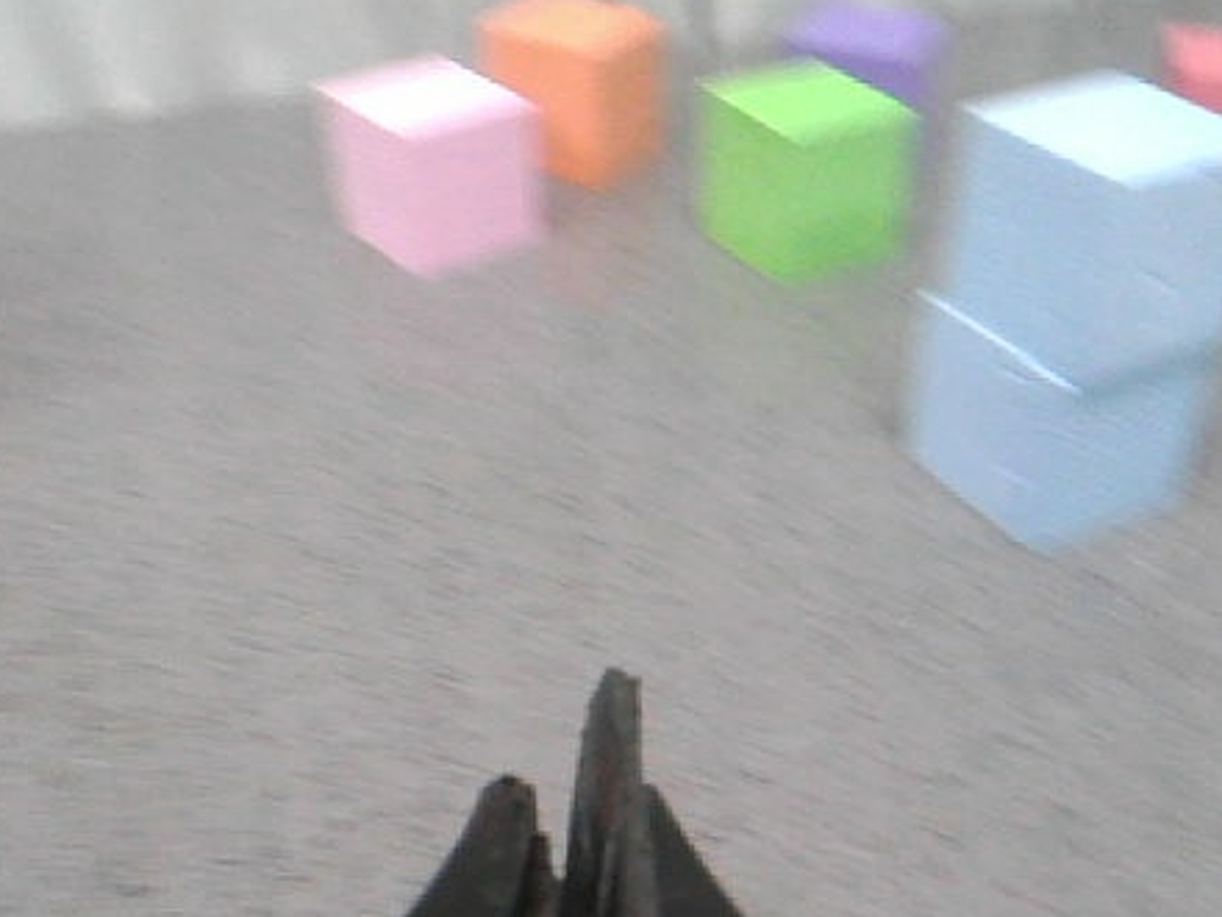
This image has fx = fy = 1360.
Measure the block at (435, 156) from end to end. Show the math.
True size ≈ 9.3 cm
Edges: (416, 58), (457, 266)
Size in the image = √((457 − 416)² + (266 − 58)²) = 212 px
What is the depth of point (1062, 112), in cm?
38.3
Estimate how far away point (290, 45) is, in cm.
72.0
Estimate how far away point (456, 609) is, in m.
0.402
